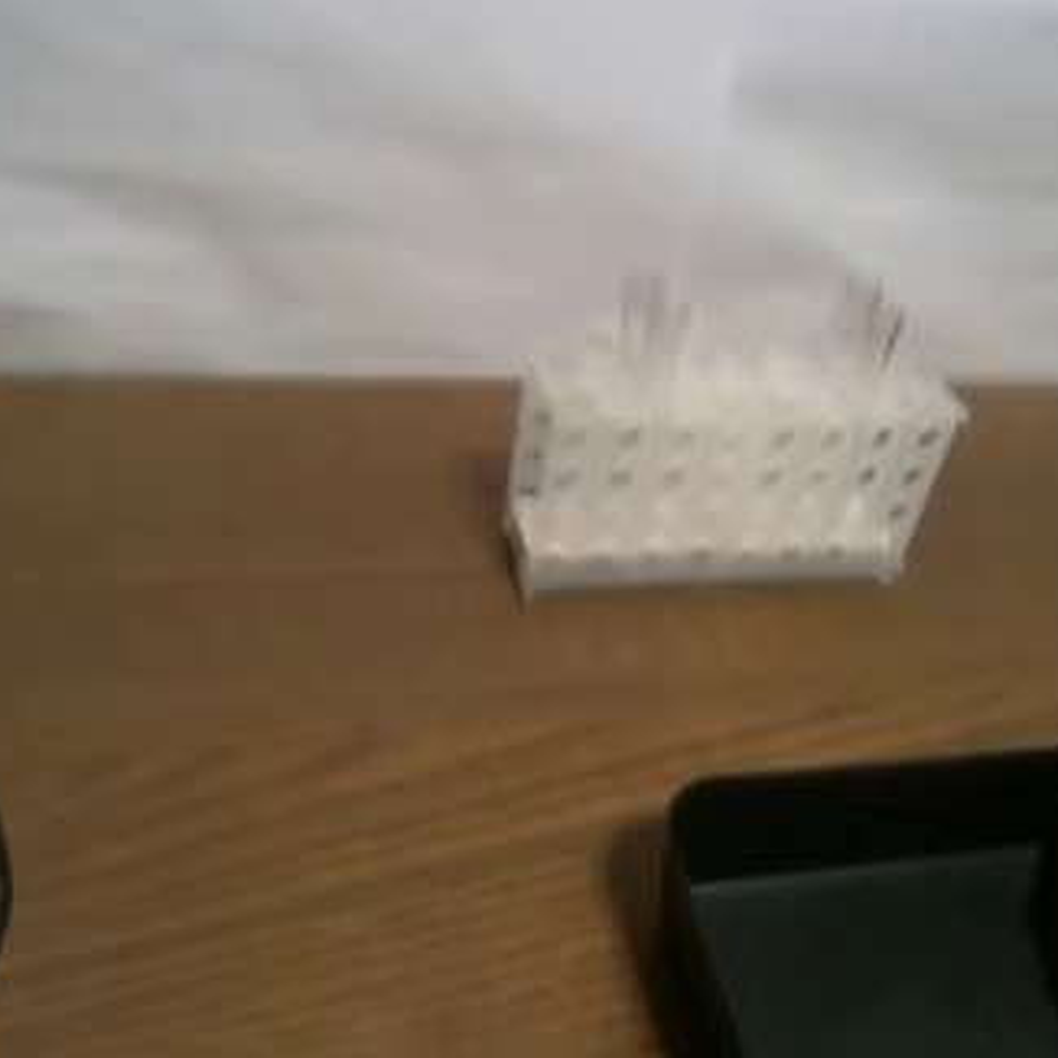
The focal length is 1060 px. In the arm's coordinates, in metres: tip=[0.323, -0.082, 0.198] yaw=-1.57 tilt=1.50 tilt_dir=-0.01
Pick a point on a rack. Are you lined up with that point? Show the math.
Rack: pixel (727, 480)
Going straight down, the gripper lands: below the picture
Error right in the picture: about 0.087 m
Error up in the picture: about 0.320 m
Picture right, in the arm's axes = (cos(yaw), sin(yaw)) = (cos(-1.57), sin(-1.57)) = (0.001, -1.000)
Picture up, in the arm's axes = (-sin(yaw), cos(yaw)) = (1.000, 0.001)
Move = error right * picture right + error up * picture up = 0.087 * (0.001, -1.000) + 0.320 * (1.000, 0.001) = (0.320, -0.087) m
New position = tip + move = (0.323, -0.082) + (0.320, -0.087) = (0.643, -0.169) m
Length of the move = sqrt(0.320^2 + (-0.087)^2) = 0.332 m
Lined up (within 0.02 m)? 0.332 >= 0.02, so no
